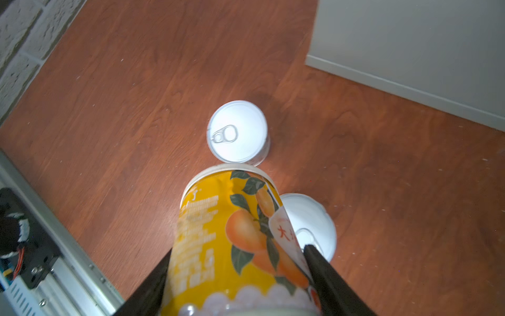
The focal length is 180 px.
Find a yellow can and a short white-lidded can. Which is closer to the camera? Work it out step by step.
Yellow can: pixel (239, 268), depth ~ 5.9 cm
Short white-lidded can: pixel (237, 129), depth ~ 21.9 cm
Comparison: 5.9 < 21.9
Closer to the camera: yellow can
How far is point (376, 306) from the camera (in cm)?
20.7
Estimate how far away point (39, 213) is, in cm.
33.2
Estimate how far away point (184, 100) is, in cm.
31.5
